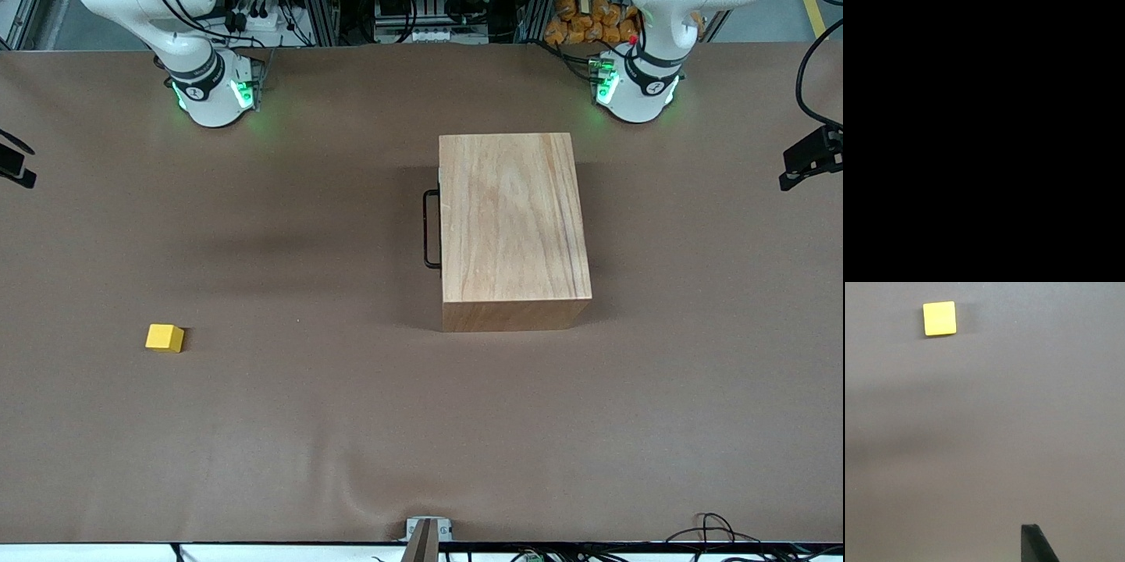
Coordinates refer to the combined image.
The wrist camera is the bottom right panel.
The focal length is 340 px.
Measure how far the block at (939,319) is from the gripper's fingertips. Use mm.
roughly 434 mm

